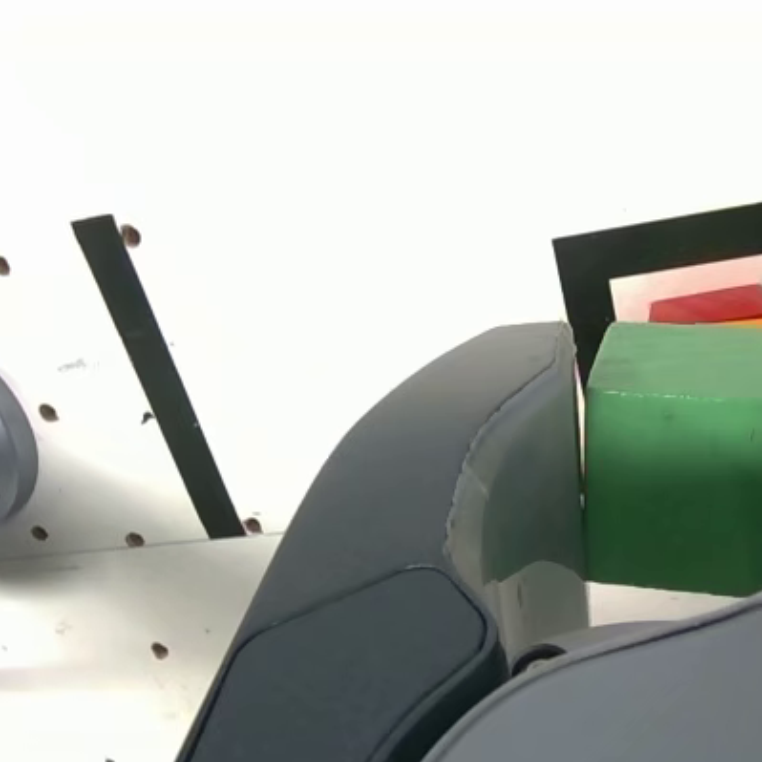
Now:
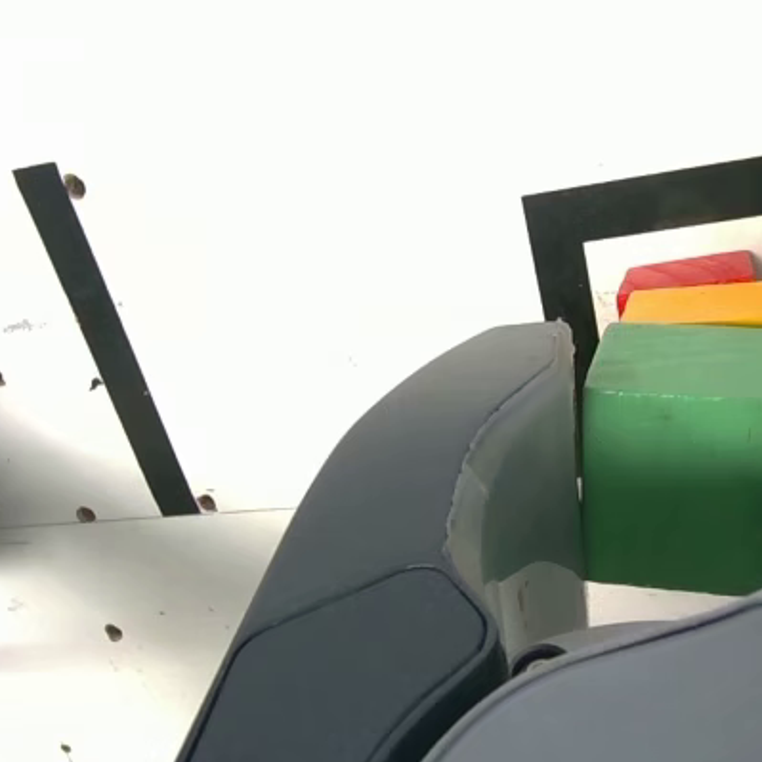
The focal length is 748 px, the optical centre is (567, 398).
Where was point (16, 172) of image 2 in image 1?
[74, 224]
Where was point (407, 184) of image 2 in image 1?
[446, 229]
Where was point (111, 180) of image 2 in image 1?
[164, 225]
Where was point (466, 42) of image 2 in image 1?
[501, 103]
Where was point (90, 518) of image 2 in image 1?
[139, 543]
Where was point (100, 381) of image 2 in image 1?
[151, 414]
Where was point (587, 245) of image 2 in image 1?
[612, 282]
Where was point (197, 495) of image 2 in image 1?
[244, 518]
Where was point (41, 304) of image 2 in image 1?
[95, 345]
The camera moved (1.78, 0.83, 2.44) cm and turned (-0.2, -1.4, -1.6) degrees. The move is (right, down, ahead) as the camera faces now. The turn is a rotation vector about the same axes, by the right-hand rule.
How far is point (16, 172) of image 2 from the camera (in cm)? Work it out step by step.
Match in image 1: (74, 224)
Lens distortion: too large to triangulate
Depth ≈ 27.7 cm
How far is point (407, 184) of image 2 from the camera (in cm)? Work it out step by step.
Match in image 1: (446, 229)
Lens distortion: small
Without the rotation = (446, 229) rotated by (0.2, 1.4, 1.6) degrees = (469, 224)
Parallax in x = 469 − 407 = 62 px
Pixels from centre = 469 − 567 = -98 px
Depth = (focal length × move right − pixels from centre × move ahead) / parallax = (748 × 1.78 − (-98) × 2.44) / 62 = (1331.44 − (-239.12)) / 62 = 1570.56 / 62 = 25.3 cm
